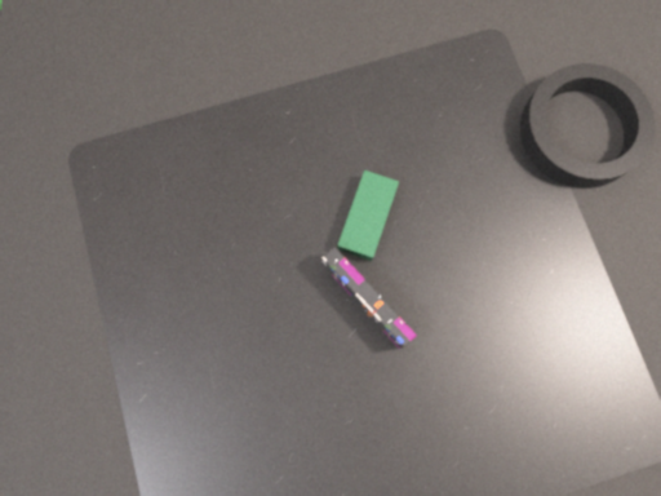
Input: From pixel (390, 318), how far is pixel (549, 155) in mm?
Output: About 186 millimeters.
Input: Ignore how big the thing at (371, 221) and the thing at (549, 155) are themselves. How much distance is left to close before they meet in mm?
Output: About 115 millimeters.
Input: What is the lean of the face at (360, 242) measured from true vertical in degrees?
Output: About 90°.
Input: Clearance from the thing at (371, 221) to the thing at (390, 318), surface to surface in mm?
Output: About 5 millimeters.
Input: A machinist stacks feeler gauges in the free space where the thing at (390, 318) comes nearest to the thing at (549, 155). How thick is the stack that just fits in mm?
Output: About 177 millimeters.
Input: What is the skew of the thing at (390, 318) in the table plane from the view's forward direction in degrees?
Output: About 42°.
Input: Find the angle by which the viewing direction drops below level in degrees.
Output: About 78°.
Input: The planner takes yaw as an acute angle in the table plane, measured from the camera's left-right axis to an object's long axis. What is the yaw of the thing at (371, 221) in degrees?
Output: About 71°.
